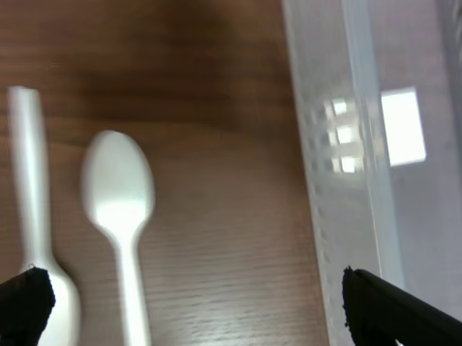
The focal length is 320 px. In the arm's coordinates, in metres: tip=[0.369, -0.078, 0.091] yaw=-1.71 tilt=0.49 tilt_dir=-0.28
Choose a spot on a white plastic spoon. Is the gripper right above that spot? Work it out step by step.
White plastic spoon: pixel (117, 178)
Going straight down, the gripper lands at: (180, 234)
Gap right in the image ≈ -0.038 m
Gap up in the image ≈ 0.034 m
Image right, in the arm's axes = (cos(yaw), sin(yaw)) = (cos(-1.71), sin(-1.71)) = (-0.139, -0.990)
Image up, in the arm's axes = (-sin(yaw), cos(yaw)) = (0.990, -0.139)
Move = gap right * image right + gap up * image up = -0.038 * (-0.139, -0.990) + 0.034 * (0.990, -0.139) = (0.039, 0.033) m
Goal = tip + move = (0.369, -0.078) + (0.039, 0.033) = (0.408, -0.045) m
Distance to move = sqrt(0.039^2 + 0.033^2) = 0.051 m
Lined up (within 0.02 m)? 0.051 >= 0.02, so no
